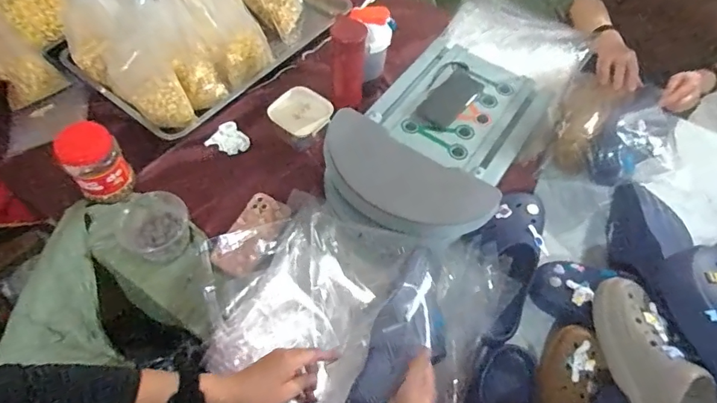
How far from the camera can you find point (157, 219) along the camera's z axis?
818 millimetres

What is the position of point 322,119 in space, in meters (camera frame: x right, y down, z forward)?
(-0.070, -0.159, 0.907)

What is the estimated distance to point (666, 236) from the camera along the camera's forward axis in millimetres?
766

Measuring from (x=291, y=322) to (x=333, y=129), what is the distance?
350mm

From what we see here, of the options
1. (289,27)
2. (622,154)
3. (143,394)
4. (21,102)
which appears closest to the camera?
(143,394)

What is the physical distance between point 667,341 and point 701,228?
0.409m

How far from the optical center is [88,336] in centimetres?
78.4

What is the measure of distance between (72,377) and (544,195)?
32.50 inches

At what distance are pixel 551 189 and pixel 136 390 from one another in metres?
0.785

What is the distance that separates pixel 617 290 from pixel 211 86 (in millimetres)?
793

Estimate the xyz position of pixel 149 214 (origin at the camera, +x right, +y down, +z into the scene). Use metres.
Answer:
(-0.366, 0.023, 0.814)

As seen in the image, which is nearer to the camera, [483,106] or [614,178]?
[614,178]

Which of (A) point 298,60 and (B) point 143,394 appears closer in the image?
(B) point 143,394

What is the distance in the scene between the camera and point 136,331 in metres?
0.799

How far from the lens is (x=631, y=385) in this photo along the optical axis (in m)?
0.587

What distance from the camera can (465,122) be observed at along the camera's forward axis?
3.011 feet

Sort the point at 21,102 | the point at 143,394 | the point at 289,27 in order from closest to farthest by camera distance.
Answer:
the point at 143,394
the point at 21,102
the point at 289,27

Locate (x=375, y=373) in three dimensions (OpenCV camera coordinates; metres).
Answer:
(0.022, 0.216, 0.582)

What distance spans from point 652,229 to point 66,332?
3.233ft

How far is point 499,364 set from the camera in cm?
71.3

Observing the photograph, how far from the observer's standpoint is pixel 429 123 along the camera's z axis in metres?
0.913

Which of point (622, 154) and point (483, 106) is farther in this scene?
point (483, 106)

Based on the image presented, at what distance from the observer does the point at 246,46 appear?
96.1 cm
